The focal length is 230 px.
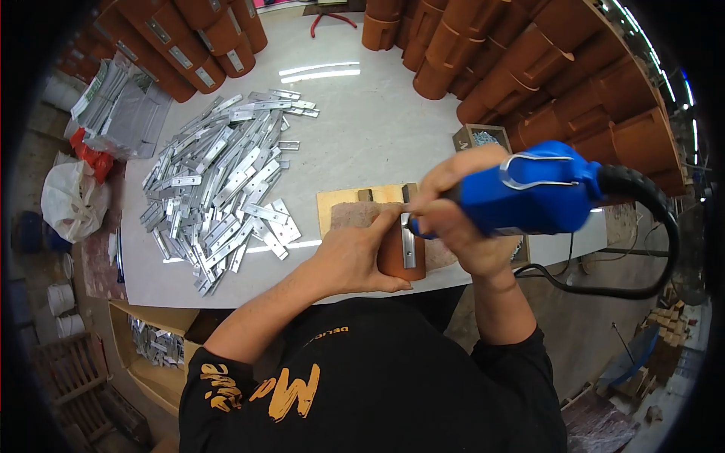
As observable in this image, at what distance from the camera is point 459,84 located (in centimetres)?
39.6

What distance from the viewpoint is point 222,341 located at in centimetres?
25.2

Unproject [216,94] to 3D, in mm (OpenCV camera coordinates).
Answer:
(-345, -347, 379)

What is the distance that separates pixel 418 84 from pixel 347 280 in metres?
0.43

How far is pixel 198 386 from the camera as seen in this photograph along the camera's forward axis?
0.630 ft

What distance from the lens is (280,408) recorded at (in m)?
0.16

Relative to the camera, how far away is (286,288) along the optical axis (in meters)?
0.28

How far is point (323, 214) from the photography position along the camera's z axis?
0.40 meters

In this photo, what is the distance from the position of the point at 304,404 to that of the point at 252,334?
0.457ft

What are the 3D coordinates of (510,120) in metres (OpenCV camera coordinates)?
(0.305, -0.255, 0.368)

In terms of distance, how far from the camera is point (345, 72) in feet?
1.36

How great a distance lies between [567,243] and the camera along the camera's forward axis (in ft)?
1.52

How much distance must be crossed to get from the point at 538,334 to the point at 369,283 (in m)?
0.26

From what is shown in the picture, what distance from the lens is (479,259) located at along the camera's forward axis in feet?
0.42

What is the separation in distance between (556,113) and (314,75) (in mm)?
482

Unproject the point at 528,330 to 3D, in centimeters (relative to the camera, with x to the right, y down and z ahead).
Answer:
(22.2, 11.9, 24.2)
